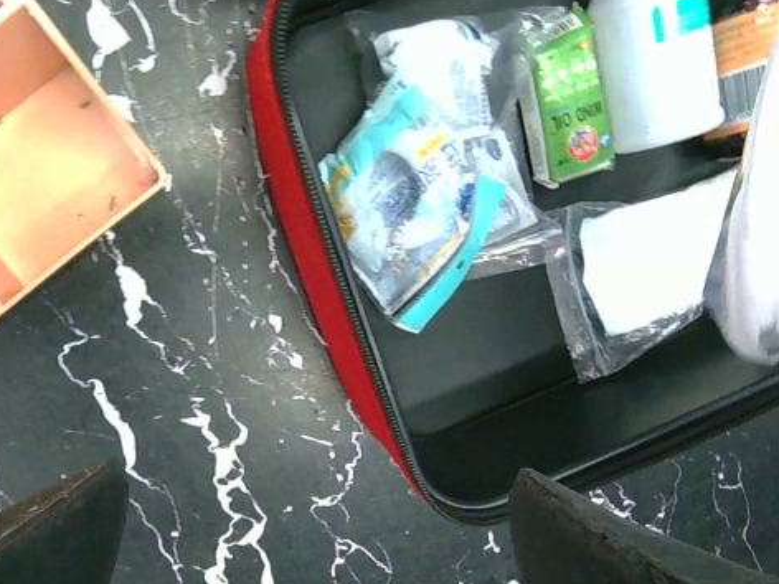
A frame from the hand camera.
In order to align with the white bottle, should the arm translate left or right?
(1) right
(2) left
1
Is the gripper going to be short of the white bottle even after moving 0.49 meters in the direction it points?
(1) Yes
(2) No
2
